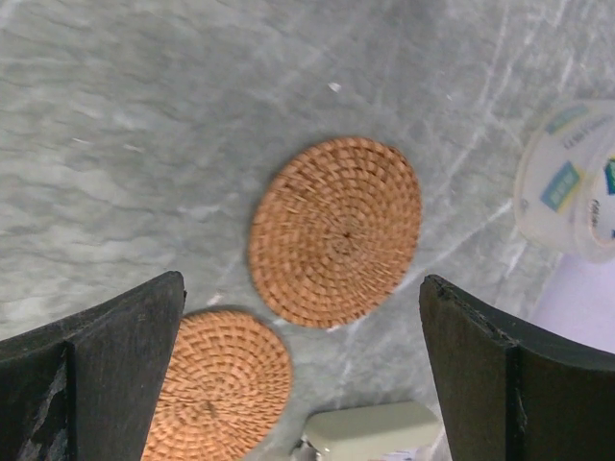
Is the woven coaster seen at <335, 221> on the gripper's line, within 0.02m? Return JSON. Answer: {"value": false}
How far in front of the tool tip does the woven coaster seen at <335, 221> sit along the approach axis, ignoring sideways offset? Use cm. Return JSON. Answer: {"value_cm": 6.0}
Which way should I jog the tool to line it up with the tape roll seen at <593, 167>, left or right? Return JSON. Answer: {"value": "right"}
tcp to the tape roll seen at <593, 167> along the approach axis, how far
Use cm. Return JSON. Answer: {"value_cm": 10.8}
